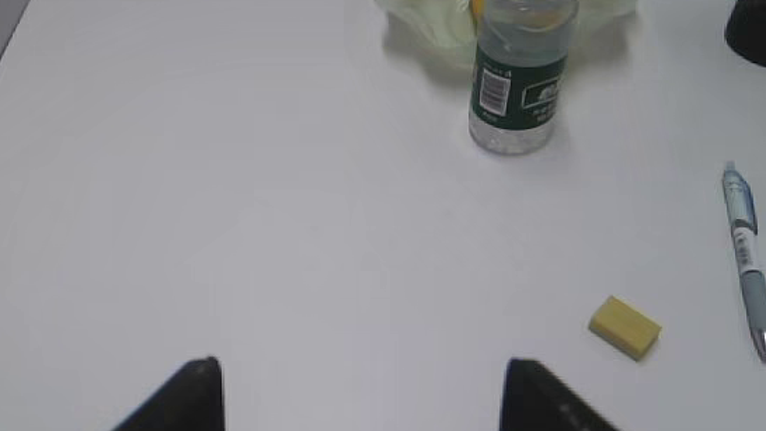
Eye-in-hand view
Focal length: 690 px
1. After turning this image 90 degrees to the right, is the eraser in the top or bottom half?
bottom
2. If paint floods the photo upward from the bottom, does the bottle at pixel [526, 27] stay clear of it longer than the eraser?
yes
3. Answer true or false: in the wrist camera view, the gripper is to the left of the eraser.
true
